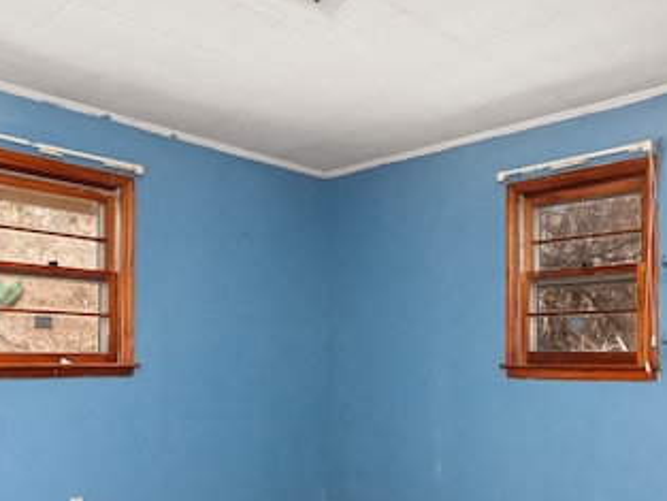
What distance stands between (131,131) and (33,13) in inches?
49.3

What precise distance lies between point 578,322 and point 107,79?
2780mm

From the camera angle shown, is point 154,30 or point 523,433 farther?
point 523,433

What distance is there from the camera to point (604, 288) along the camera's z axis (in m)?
3.66

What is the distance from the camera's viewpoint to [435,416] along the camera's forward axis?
427cm

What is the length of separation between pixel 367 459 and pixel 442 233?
5.37 ft

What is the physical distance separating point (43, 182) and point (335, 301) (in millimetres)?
2078

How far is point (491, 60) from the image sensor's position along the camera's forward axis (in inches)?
128

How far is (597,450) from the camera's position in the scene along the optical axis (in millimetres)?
3458

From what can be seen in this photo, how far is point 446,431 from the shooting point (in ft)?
13.8

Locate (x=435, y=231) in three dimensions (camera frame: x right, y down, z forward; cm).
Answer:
(67, -11, 446)

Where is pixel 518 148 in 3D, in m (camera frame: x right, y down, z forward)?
(1.10, -0.59, 4.07)

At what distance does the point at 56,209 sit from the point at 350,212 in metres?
1.96

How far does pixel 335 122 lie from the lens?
414 centimetres

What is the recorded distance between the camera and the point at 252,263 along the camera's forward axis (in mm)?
4698

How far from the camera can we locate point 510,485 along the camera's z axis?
3.81 m

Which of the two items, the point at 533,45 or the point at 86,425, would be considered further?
the point at 86,425

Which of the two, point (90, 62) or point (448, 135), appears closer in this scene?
point (90, 62)

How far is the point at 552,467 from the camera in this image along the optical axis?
364 centimetres

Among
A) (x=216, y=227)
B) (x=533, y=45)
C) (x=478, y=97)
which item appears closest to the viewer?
(x=533, y=45)

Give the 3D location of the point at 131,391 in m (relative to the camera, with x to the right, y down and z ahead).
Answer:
(-1.15, 0.82, 3.98)

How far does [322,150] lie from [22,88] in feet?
5.81

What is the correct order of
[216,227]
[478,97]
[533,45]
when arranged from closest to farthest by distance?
[533,45], [478,97], [216,227]
